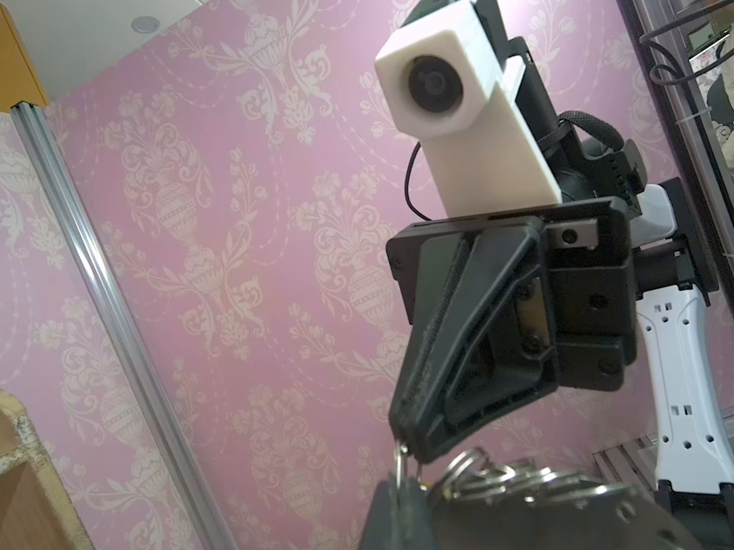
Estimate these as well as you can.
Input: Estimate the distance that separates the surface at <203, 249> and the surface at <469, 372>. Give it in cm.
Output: 70.4 centimeters
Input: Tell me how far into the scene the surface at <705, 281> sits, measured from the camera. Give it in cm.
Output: 39.6 centimeters
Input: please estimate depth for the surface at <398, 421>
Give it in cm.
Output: 11.2 centimeters
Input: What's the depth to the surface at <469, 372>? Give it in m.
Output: 0.145 meters
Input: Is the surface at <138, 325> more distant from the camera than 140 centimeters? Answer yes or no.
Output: no
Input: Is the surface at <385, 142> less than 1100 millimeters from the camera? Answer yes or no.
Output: yes
